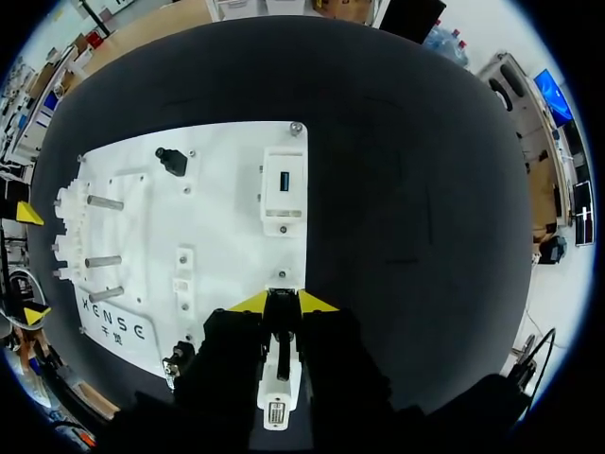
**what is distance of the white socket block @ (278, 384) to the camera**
12.6 centimeters

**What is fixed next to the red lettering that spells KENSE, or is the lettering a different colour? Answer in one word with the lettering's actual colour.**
Black

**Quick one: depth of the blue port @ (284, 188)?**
11.9 centimeters

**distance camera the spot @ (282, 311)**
9.2 centimeters

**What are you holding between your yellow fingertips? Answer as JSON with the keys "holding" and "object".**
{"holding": true, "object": "small black object"}

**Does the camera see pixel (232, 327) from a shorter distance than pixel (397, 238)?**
yes

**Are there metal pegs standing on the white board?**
Yes, there are metal pegs on the white board.

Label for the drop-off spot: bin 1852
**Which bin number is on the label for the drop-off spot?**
The label says bin 1852.

